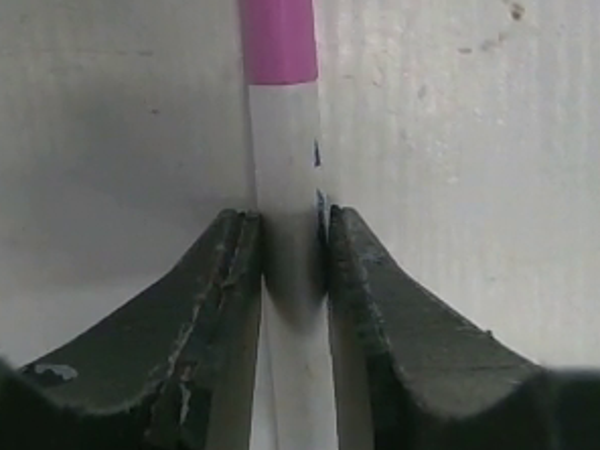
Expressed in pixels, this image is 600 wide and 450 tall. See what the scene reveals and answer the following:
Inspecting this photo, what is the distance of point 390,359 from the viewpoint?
8.0 centimetres

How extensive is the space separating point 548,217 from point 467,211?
17mm

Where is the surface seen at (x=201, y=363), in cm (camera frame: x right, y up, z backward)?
(-1.0, -1.3, -8.0)

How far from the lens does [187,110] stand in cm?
14.7

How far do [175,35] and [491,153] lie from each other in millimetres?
66

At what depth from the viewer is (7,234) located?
14.7cm

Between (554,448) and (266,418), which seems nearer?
(554,448)

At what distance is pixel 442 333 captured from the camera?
0.293 ft

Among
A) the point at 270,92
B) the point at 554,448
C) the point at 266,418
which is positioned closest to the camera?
the point at 554,448

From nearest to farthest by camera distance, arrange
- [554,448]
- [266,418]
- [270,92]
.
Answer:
[554,448] < [270,92] < [266,418]

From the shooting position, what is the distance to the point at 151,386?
70mm

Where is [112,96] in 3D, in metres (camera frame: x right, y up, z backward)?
(-0.034, 0.024, -0.144)

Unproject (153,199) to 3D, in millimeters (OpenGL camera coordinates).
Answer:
(-28, 5, -150)

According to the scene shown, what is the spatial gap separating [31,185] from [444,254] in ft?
0.27

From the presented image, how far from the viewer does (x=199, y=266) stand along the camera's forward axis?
0.11 meters

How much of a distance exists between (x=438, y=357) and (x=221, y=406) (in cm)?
2.2

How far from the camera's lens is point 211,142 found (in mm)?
149

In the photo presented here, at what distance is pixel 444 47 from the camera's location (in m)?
0.15

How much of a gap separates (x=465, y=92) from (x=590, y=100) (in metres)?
0.03

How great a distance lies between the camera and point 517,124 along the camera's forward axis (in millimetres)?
157

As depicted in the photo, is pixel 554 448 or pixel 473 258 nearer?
pixel 554 448
